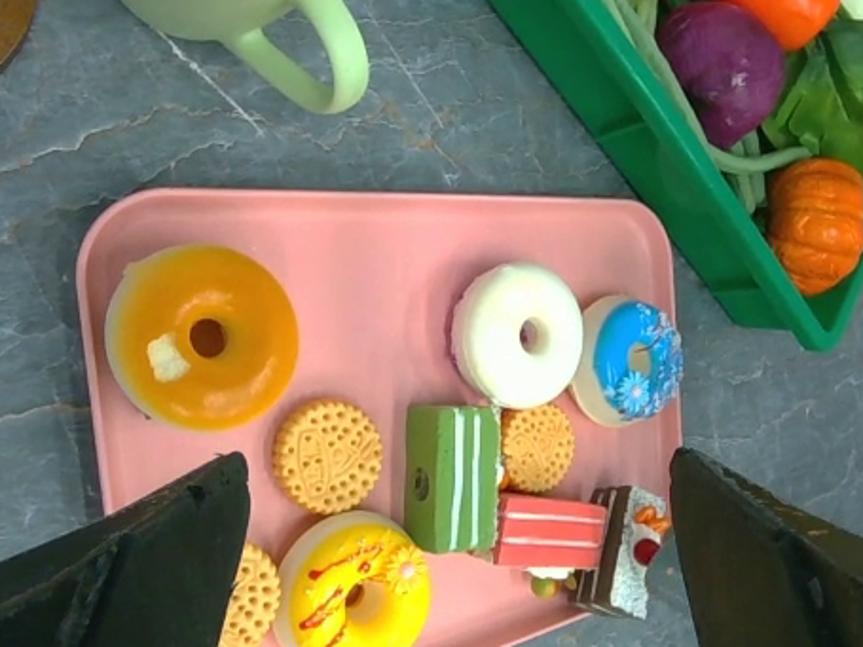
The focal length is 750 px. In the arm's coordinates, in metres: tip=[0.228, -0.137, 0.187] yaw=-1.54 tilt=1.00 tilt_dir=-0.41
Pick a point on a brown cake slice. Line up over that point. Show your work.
Brown cake slice: pixel (626, 551)
Going straight down, the gripper lands at: (236, 427)
Offset right in the picture ≈ 0.194 m
Offset up in the picture ≈ -0.070 m
Picture right, in the arm's axes = (cos(yaw), sin(yaw)) = (cos(-1.54), sin(-1.54)) = (0.031, -1.000)
Picture up, in the arm's axes = (-sin(yaw), cos(yaw)) = (1.000, 0.031)
Move = offset right × picture right + offset up × picture up = 0.194 × (0.031, -1.000) + (-0.070) × (1.000, 0.031) = (-0.064, -0.196) m
New position = tip + move = (0.228, -0.137) + (-0.064, -0.196) = (0.164, -0.333) m
Distance to move = √((-0.064)² + (-0.196)²) = 0.206 m
Lined up already (within 0.02 m)? 0.206 ≥ 0.02, so no
